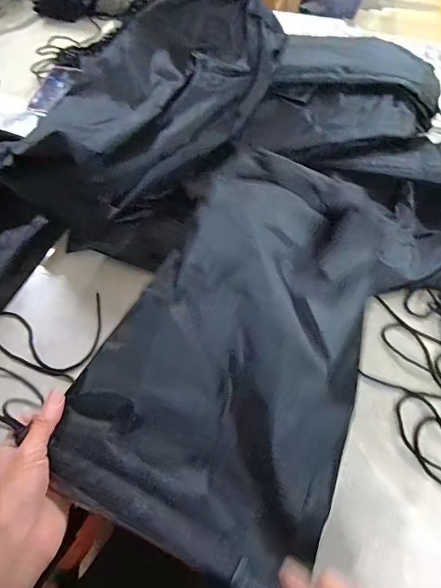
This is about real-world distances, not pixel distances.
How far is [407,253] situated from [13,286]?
529mm

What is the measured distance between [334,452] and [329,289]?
0.150 m

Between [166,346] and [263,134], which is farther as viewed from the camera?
[263,134]

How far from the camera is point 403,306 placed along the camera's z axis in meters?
0.547

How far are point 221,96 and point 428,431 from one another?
0.471 meters

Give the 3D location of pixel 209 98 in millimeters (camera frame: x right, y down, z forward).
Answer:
(-16, -267, 532)

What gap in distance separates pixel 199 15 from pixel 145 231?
342 mm

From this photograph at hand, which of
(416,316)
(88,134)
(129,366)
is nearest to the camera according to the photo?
(129,366)

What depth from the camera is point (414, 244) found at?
0.587 metres

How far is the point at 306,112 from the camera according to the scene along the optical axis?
1.862 feet

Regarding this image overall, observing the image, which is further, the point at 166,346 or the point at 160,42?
the point at 160,42

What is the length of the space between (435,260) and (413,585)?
1.217 feet

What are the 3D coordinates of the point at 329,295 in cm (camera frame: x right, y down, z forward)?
(10.6, 0.0, 41.3)

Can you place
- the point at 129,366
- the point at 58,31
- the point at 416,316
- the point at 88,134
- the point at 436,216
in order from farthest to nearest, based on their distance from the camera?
the point at 58,31 > the point at 436,216 > the point at 416,316 > the point at 88,134 > the point at 129,366

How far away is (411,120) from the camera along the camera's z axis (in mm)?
668

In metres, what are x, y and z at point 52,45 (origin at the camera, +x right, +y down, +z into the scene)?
(-0.400, -0.589, 0.887)

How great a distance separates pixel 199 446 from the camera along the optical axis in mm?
373

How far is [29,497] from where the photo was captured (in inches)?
12.50

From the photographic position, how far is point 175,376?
1.244ft

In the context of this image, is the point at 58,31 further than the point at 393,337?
Yes

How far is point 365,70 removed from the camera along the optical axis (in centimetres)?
60.8

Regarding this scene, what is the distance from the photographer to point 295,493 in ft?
1.216

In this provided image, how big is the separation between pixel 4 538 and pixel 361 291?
1.214 ft
